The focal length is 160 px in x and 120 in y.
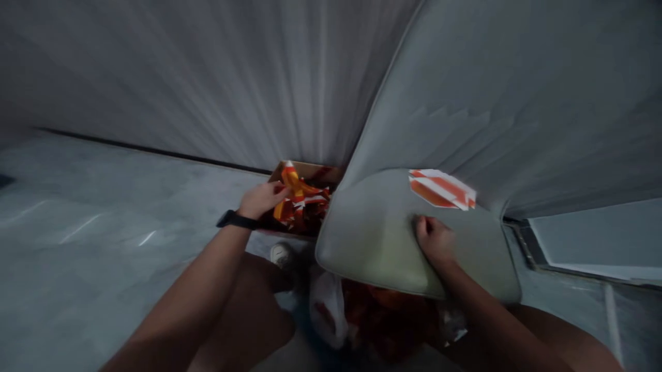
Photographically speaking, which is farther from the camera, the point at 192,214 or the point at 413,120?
the point at 192,214

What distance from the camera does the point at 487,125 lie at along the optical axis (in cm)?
35.2

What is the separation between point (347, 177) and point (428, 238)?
27.0 centimetres

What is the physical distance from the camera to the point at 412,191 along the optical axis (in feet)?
1.551

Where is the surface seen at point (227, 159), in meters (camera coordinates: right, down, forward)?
(-0.611, -0.214, 0.971)

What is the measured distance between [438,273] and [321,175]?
60.9 centimetres

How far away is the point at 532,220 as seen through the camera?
2.910 feet

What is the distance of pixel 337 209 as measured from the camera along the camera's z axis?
43.1cm

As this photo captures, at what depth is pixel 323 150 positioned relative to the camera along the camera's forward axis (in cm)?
67.9

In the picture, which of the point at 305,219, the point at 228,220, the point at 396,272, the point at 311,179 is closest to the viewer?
the point at 228,220

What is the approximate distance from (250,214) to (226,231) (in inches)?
2.09

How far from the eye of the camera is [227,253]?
271 millimetres

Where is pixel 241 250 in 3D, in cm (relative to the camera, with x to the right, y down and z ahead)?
(-16.2, 15.8, 29.7)

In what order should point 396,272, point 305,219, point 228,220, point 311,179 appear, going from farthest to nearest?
point 311,179
point 305,219
point 396,272
point 228,220

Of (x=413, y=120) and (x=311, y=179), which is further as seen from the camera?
(x=311, y=179)

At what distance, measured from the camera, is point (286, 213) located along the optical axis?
2.178ft

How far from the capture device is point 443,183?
0.471 metres

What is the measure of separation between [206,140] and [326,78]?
2.467ft

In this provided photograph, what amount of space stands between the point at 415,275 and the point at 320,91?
0.637 m

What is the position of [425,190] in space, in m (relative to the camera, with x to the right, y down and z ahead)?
(0.277, 0.018, 0.466)

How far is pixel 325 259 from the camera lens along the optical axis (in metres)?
0.364

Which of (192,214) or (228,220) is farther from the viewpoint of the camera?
(192,214)

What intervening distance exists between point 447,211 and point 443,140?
0.252 m
